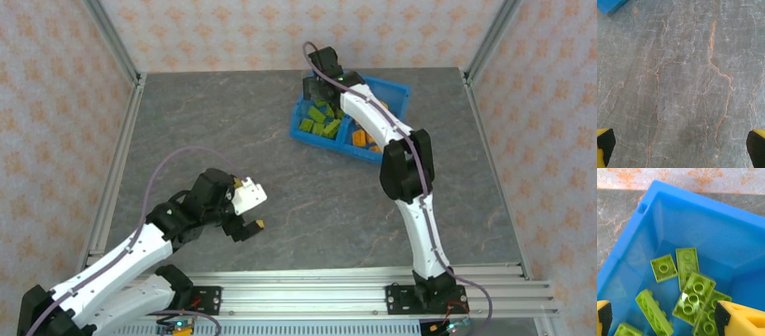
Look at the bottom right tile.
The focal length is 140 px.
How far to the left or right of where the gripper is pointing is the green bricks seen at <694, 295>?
4.1 cm right
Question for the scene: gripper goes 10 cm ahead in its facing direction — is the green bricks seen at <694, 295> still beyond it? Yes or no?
no
